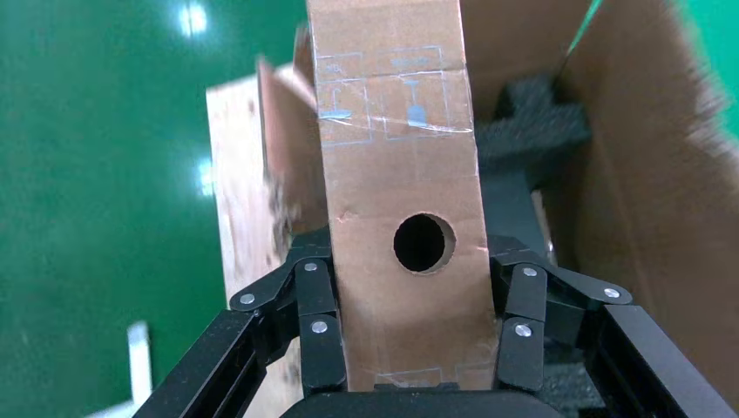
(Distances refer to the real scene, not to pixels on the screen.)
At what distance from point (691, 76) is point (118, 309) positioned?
674mm

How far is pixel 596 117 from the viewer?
350mm

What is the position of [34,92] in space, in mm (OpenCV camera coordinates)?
(-524, -189, 587)

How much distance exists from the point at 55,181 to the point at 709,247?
0.774 m

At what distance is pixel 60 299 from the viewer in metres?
0.552

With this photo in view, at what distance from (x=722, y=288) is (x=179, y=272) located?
56.6 cm

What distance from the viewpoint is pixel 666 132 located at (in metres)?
0.268

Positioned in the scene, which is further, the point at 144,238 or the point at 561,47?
the point at 144,238

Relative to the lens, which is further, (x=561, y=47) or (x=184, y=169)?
(x=184, y=169)

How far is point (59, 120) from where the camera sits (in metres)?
0.574

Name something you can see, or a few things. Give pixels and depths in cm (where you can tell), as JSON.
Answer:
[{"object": "carton wall", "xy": [644, 174], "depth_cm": 30.0}, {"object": "box", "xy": [401, 157]}]

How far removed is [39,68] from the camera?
58.8 centimetres

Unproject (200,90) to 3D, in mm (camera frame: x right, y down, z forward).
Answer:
(-239, -174, 529)

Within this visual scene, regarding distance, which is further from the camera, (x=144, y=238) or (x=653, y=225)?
(x=144, y=238)

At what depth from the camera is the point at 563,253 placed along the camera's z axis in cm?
46.9

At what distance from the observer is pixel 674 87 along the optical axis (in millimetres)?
253

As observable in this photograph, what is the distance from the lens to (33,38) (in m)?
0.595

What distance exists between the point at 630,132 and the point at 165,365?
23.69 inches
